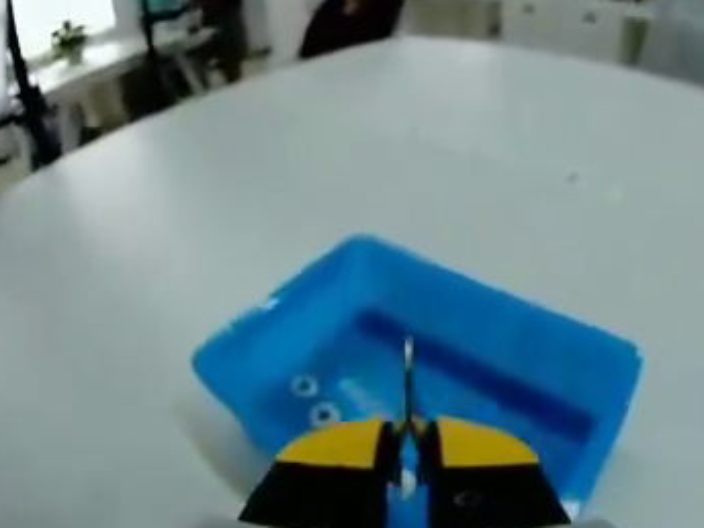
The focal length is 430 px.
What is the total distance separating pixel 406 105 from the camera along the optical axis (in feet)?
1.913

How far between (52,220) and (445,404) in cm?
48.5

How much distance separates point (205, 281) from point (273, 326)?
0.124 meters

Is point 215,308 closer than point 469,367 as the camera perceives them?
No

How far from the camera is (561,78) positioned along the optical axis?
2.116ft

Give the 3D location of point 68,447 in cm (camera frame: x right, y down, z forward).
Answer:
(-17.5, 11.7, 20.8)

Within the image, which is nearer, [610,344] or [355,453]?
[355,453]

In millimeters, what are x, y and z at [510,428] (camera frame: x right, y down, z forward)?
(76, 84, 195)

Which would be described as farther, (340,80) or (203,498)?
(340,80)

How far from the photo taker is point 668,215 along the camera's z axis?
0.309 meters

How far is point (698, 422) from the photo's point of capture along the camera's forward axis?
168mm

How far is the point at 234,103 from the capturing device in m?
0.689

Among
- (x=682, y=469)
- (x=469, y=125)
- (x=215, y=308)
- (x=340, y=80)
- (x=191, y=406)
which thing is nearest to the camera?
(x=682, y=469)

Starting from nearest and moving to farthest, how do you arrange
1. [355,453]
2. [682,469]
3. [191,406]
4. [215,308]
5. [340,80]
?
[355,453] → [682,469] → [191,406] → [215,308] → [340,80]

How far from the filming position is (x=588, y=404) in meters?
0.183

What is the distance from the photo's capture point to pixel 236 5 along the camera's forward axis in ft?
7.441

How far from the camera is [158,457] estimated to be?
20.5 cm

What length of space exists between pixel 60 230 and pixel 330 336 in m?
0.366

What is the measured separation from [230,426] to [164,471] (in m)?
0.047

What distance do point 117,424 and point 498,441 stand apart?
0.226 metres

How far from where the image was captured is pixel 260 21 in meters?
4.013

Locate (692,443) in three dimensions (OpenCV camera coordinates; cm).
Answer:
(17.1, 10.2, 16.1)

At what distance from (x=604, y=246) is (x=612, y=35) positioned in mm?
2318
